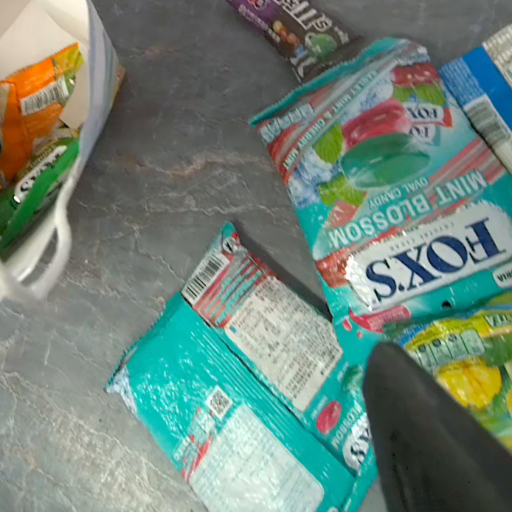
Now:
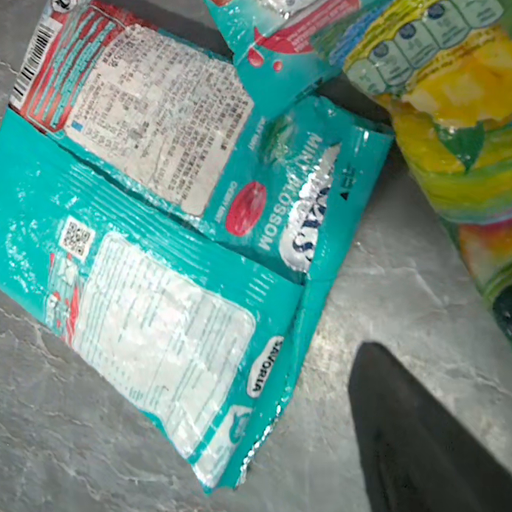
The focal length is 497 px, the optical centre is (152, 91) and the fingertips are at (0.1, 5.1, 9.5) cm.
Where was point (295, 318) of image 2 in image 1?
[346, 499]
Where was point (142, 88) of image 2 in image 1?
[277, 320]
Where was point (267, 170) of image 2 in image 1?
[343, 395]
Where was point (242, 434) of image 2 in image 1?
out of view
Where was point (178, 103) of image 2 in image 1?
[298, 337]
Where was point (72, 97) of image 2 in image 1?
[232, 310]
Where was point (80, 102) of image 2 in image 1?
[237, 315]
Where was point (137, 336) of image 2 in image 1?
[246, 481]
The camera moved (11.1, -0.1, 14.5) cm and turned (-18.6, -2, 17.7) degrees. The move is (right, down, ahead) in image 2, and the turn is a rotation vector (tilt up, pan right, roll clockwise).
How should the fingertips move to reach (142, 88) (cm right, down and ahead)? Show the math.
Same point in image 1: (277, 320)
Lens distortion: small
Without the rotation = (277, 320) rotated by (18.6, 2, -17.7) degrees = (321, 101)
Parallax in x = 321 − 142 = 179 px
Pixels from centre = 321 − 152 = 169 px
Depth = (focal length × move right − pixels from centre × move ahead) ÷ parallax = (497 × 11.1 − 169 × 14.5) ÷ 179 = (5516.7 − 2450.5) ÷ 179 = 3066.2 ÷ 179 = 17.1 cm
Right of the camera = (x − centre x) × depth ÷ focal length = (142 − 152) × 17.1 ÷ 497 = -0.3 cm
Down from the camera = (y − centre y) × depth ÷ focal length = (88 − 91) × 17.1 ÷ 497 = -0.1 cm
Offset = (right, down, depth) − fingertips = (-0.3, -0.1, 17.1) − (0.1, 5.1, 9.5) = (-0.4, -5.2, 7.6) cm
Would closing now pinch that exact spot? no
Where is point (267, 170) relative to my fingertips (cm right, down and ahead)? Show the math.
Same point in image 1: (343, 395)
Lens distortion: small
Without the rotation = (343, 395) rotated by (18.6, 2, -17.7) degrees = (393, 145)
Parallax in x = 393 − 267 = 126 px
Pixels from centre = 393 − 152 = 241 px
Depth = (focal length × move right − pixels from centre × move ahead) ÷ parallax = (497 × 11.1 − 241 × 14.5) ÷ 126 = (5516.7 − 3494.5) ÷ 126 = 2022.2 ÷ 126 = 16.0 cm
Right of the camera ≈ 3.7 cm
Down from the camera ≈ 2.4 cm
Offset = (right, down, depth) − fingertips = (3.7, 2.4, 16.0) − (0.1, 5.1, 9.5) = (3.6, -2.7, 6.5) cm
Would closing now pinch that exact spot? no
